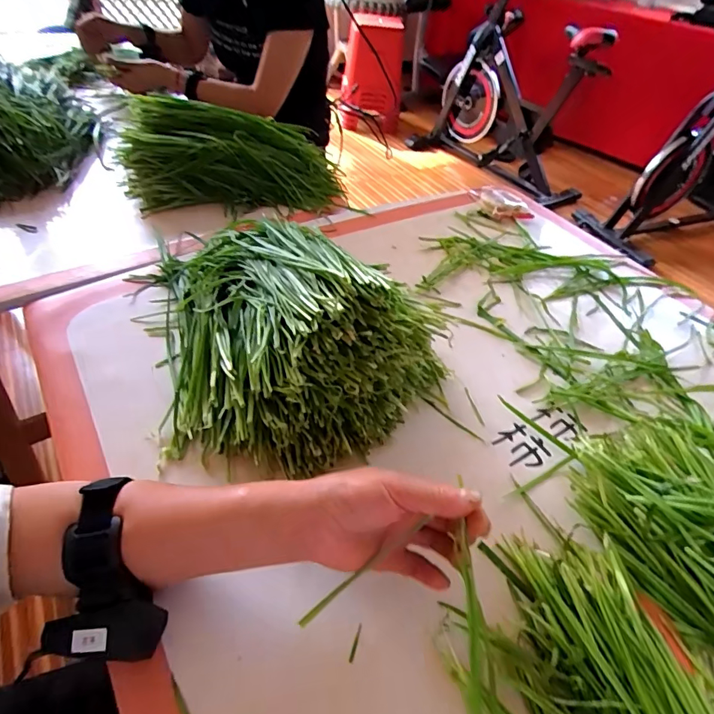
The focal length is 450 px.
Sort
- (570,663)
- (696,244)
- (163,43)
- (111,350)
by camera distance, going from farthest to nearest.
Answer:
1. (696,244)
2. (163,43)
3. (111,350)
4. (570,663)

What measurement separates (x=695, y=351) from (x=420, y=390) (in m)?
0.367

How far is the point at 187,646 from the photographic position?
0.984 feet

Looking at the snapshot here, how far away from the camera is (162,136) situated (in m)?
0.659

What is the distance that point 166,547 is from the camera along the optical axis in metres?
0.296

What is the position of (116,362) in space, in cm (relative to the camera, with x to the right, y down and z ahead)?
(-24.6, 0.5, 46.3)

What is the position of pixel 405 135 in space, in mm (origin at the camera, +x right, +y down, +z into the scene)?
(280, -1283, 2620)

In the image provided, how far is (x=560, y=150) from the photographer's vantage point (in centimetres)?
231.3

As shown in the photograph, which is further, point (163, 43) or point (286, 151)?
point (163, 43)

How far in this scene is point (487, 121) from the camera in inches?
98.79

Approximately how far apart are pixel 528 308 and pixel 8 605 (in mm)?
594

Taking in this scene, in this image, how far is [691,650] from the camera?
0.328 meters

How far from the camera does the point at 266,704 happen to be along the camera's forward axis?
289 millimetres

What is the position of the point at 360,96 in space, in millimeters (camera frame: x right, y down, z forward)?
(22, -1491, 2589)

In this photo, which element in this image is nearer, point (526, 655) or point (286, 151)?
point (526, 655)

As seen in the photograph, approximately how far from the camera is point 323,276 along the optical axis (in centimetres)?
37.8

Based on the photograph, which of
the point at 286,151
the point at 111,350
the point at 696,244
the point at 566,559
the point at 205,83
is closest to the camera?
the point at 566,559

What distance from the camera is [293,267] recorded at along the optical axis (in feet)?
1.341

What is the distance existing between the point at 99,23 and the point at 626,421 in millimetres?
1285

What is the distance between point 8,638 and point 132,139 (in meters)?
0.605

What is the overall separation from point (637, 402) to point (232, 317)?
42.3 cm

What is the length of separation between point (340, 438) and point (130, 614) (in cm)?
18.9

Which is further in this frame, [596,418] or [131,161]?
[131,161]
